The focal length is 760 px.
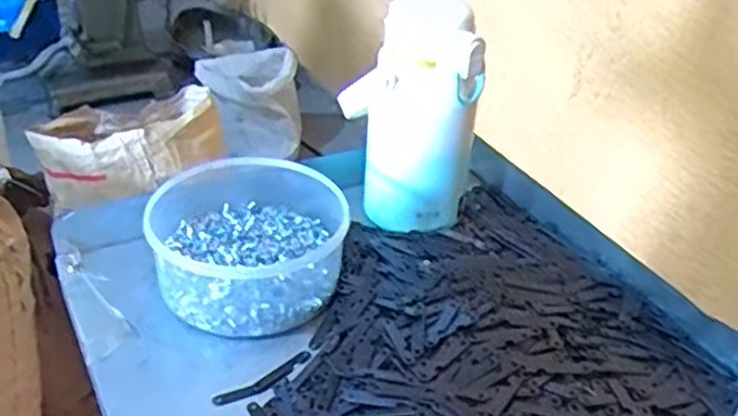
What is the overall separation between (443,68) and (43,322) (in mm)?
1147

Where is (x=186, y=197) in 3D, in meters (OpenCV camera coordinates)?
(-0.147, -0.008, 0.615)

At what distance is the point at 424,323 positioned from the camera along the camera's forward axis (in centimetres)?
53.5

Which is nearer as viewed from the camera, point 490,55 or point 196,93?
point 196,93

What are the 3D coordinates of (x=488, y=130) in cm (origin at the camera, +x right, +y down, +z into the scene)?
(31.5, -20.4, 200.6)

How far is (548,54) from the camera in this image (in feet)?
5.79

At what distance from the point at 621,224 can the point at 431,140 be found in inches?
46.66

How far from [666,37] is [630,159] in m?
0.29

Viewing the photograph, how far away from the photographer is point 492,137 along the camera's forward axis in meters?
2.00

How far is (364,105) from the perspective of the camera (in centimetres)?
64.6

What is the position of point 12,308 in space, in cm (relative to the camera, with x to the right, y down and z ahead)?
(-55.7, 15.6, 118.9)

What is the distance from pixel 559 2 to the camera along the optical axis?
5.424ft

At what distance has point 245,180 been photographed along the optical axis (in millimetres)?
639

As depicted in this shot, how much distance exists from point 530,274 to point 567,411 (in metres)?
0.15

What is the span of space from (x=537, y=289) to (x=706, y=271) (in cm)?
103.5

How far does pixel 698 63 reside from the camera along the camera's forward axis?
4.581 feet

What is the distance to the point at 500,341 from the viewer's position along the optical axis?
0.52 m

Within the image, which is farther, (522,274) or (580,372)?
(522,274)

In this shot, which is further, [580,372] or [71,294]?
[71,294]

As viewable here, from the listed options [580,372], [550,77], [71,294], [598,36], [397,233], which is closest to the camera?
[580,372]

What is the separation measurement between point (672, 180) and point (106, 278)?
4.059 ft

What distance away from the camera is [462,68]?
59.0 cm

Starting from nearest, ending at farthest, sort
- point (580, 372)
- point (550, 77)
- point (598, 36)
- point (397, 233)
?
point (580, 372)
point (397, 233)
point (598, 36)
point (550, 77)
